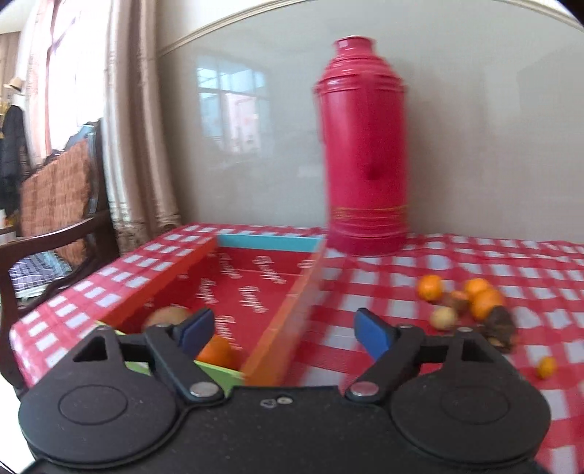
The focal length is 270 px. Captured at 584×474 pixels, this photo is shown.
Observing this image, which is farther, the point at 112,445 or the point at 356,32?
the point at 356,32

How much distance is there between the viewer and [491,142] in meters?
0.375

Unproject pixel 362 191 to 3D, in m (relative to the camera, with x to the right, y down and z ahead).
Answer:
(0.113, -0.083, 0.380)

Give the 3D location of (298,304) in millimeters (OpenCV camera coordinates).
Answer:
(11, 50, 236)

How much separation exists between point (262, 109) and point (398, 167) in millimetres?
337

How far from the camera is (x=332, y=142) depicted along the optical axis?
0.383 m

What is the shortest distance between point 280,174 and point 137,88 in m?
0.471

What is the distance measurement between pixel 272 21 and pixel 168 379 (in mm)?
671

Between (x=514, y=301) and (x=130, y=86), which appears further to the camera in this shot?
(x=130, y=86)

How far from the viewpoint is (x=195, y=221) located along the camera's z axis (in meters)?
0.737

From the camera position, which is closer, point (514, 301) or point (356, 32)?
point (514, 301)

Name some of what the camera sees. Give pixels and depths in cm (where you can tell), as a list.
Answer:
- mandarin [431, 287]: 27.2 cm
- kiwi [164, 317]
- tiny kumquat [546, 366]
- dark wrinkled fruit [502, 324]: 18.4 cm
- pale round fruit [443, 318]: 22.5 cm
- orange [216, 352]: 20.3 cm

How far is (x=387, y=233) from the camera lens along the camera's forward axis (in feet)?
1.304

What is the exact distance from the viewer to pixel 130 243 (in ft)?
2.168

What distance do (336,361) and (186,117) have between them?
683 millimetres

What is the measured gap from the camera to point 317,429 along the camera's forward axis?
0.045m

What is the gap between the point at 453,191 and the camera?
44.4 centimetres

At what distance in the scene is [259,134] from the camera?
0.572 metres
